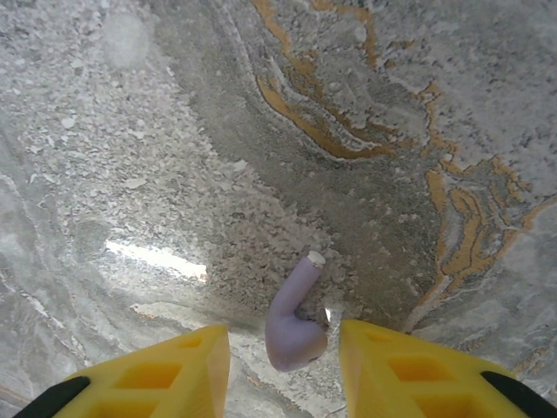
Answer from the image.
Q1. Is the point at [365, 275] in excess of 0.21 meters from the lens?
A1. no

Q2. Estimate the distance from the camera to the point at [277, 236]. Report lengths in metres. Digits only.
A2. 0.089

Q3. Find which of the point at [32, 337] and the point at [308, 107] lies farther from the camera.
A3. point at [32, 337]

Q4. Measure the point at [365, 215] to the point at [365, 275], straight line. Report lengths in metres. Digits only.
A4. 0.016

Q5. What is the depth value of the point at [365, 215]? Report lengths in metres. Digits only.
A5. 0.083

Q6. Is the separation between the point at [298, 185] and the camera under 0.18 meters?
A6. yes

